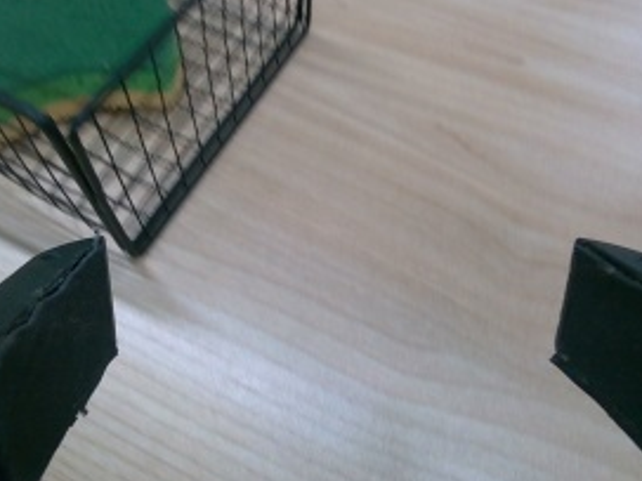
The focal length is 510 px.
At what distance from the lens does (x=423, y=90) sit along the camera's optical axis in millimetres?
238

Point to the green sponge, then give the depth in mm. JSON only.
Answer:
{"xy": [55, 36], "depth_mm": 201}

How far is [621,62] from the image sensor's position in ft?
0.835

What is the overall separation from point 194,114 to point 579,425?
0.616 feet

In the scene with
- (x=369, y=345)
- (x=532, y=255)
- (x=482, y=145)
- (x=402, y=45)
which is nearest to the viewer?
(x=369, y=345)

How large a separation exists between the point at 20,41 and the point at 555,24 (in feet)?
0.827

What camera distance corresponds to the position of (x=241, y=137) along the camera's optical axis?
219 mm

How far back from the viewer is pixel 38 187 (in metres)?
0.195

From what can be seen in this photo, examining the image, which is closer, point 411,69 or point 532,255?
point 532,255

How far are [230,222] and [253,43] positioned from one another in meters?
0.098

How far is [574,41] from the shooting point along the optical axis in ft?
0.851

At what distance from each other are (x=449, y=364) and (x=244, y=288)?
7.7 centimetres

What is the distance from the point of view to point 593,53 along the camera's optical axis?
0.256 m

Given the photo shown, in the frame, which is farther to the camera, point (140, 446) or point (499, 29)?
point (499, 29)

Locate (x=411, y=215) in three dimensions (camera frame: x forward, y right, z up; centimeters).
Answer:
(20.7, 3.6, 1.0)

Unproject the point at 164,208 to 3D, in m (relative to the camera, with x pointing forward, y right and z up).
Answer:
(0.198, -0.062, 0.013)

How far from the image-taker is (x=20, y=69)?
0.629 ft

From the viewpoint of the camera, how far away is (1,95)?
0.403 ft
